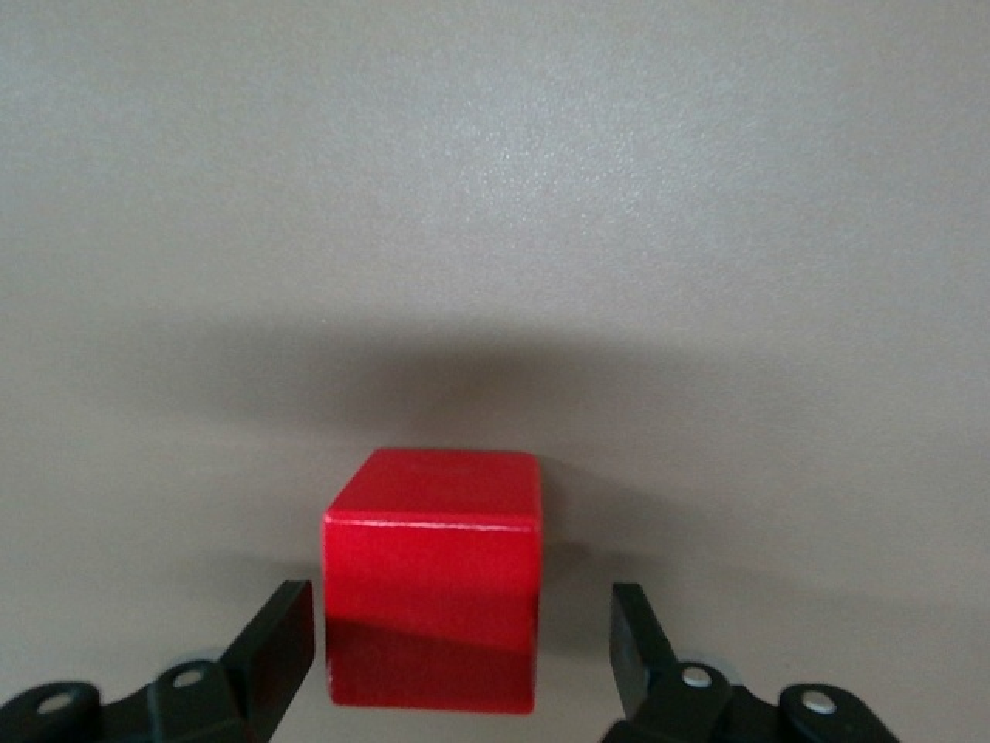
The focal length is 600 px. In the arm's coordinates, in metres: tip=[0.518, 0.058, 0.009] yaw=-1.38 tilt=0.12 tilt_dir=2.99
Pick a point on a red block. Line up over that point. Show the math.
Red block: at (435, 576)
Going straight down, the gripper lands at: (462, 605)
Offset right in the image ≈ -0.003 m
Offset up in the image ≈ 0.024 m
Image right, in the arm's axes = (cos(yaw), sin(yaw)) = (cos(-1.38), sin(-1.38)) = (0.190, -0.982)
Image up, in the arm's axes = (-sin(yaw), cos(yaw)) = (0.982, 0.190)
Move = offset right × image right + offset up × image up = -0.003 × (0.190, -0.982) + 0.024 × (0.982, 0.190) = (0.023, 0.008) m
New position = tip + move = (0.518, 0.058) + (0.023, 0.008) = (0.541, 0.066) m
Distance to move = √(0.023² + 0.008²) = 0.024 m
Lined up before the move (within 0.02 m)? 0.024 ≥ 0.02, so no
